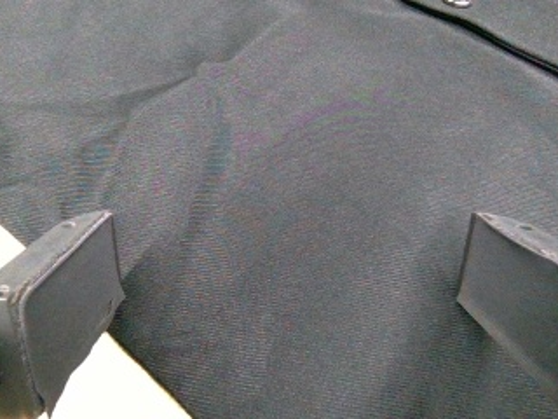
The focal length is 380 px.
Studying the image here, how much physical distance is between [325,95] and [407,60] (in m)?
0.04

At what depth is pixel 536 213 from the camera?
112mm

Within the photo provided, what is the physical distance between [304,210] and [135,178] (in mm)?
50

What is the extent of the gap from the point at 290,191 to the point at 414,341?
51 mm

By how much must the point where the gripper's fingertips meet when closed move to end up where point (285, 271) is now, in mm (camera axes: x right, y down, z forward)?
(-1, 9, -13)

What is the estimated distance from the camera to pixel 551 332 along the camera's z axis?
69 mm

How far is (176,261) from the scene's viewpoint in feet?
0.33

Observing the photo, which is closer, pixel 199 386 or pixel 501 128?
pixel 199 386

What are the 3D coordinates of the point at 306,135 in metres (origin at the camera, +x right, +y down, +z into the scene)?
(0.008, -0.023, 0.120)

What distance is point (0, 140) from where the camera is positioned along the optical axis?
0.11m

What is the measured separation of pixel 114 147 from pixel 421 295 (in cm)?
9.7

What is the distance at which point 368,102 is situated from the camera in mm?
127

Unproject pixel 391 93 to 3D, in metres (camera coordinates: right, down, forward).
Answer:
(0.037, -0.039, 0.129)

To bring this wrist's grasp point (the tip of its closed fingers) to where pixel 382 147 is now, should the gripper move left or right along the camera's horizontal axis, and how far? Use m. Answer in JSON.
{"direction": "right", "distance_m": 0.029}

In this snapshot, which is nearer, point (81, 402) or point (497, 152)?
point (81, 402)

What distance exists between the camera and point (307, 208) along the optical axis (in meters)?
0.11

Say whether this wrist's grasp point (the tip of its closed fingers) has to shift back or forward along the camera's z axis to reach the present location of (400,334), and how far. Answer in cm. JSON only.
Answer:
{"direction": "back", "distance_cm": 1.9}

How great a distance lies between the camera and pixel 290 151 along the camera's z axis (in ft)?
0.38

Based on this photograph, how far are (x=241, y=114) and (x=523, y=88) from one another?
0.315 feet

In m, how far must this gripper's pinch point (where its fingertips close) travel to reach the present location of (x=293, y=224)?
0.008

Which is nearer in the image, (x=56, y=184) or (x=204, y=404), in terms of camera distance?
(x=204, y=404)

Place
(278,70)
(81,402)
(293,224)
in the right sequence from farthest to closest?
(278,70) → (293,224) → (81,402)

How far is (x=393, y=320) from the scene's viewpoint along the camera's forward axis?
9.7 cm

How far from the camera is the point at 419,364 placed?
0.302ft

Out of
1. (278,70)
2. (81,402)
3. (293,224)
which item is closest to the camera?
(81,402)

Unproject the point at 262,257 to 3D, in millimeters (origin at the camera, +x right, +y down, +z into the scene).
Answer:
(-5, 13, 102)
